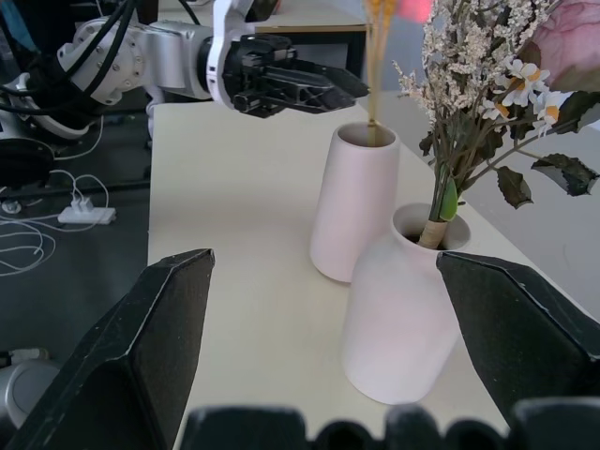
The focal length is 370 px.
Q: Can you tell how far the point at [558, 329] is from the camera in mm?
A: 62
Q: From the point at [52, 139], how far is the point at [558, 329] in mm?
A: 386
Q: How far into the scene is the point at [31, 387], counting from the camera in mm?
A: 373
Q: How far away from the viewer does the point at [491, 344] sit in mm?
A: 80
